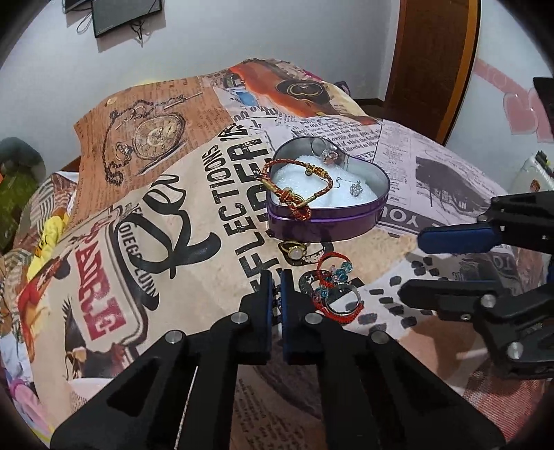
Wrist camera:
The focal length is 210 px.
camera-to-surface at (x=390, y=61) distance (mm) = 1377
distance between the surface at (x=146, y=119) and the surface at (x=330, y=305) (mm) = 519
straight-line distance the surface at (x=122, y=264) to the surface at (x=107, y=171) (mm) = 333
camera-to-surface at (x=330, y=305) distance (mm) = 118
